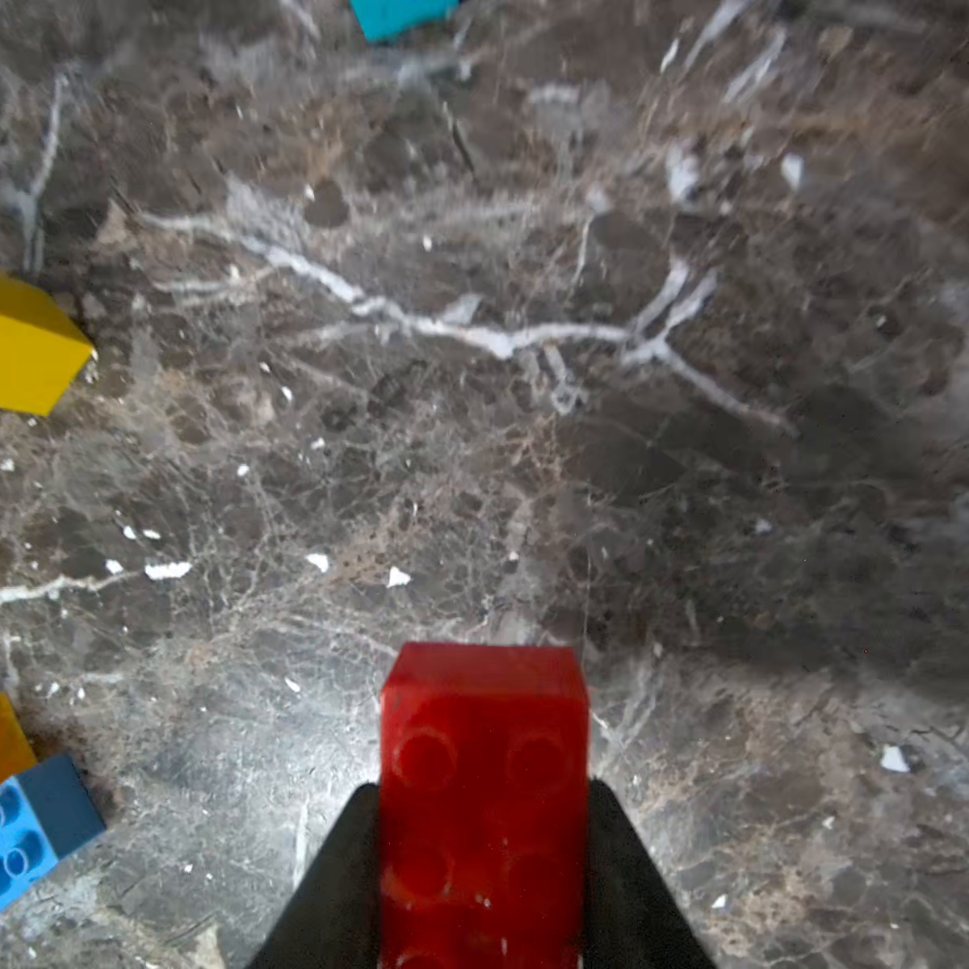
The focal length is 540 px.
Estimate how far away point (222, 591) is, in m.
0.190
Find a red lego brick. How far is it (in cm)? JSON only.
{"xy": [484, 711], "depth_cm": 8.1}
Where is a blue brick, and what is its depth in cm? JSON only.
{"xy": [38, 819], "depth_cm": 18.1}
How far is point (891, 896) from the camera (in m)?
0.150
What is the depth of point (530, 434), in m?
0.171
